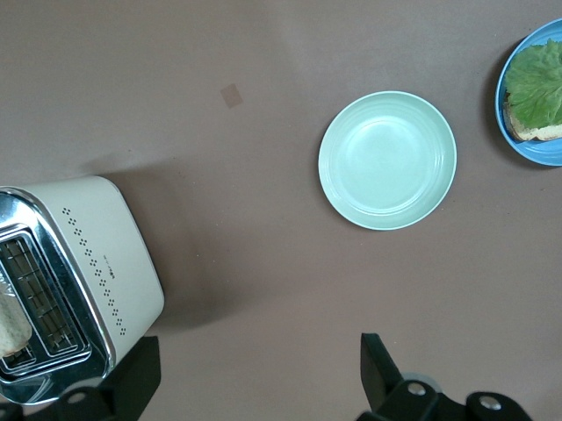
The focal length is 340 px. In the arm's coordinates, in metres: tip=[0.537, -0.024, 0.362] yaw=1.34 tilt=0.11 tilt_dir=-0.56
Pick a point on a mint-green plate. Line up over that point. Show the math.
Mint-green plate: at (387, 161)
Where the gripper would land: (285, 207)
Offset right in the image ≈ 0.153 m
Offset up in the image ≈ 0.067 m
Image right, in the arm's axes = (cos(yaw), sin(yaw)) = (cos(1.34), sin(1.34)) = (0.229, 0.973)
Image up, in the arm's axes = (-sin(yaw), cos(yaw)) = (-0.973, 0.229)
Move = offset right × image right + offset up × image up = 0.153 × (0.229, 0.973) + 0.067 × (-0.973, 0.229) = (-0.030, 0.164) m
New position = tip + move = (0.537, -0.024) + (-0.030, 0.164) = (0.507, 0.140) m
Distance to move = √((-0.030)² + 0.164²) = 0.167 m
Lined up before the move (within 0.02 m)? 0.167 ≥ 0.02, so no
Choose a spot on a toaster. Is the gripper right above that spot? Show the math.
Toaster: at (76, 267)
Where the gripper would land: (285, 207)
Offset right in the image ≈ -0.225 m
Offset up in the image ≈ -0.032 m
Image right, in the arm's axes = (cos(yaw), sin(yaw)) = (cos(1.34), sin(1.34)) = (0.229, 0.973)
Image up, in the arm's axes = (-sin(yaw), cos(yaw)) = (-0.973, 0.229)
Move = offset right × image right + offset up × image up = -0.225 × (0.229, 0.973) + (-0.032) × (-0.973, 0.229) = (-0.020, -0.226) m
New position = tip + move = (0.537, -0.024) + (-0.020, -0.226) = (0.517, -0.250) m
Distance to move = √((-0.020)² + (-0.226)²) = 0.227 m
Lined up (within 0.02 m)? 0.227 ≥ 0.02, so no
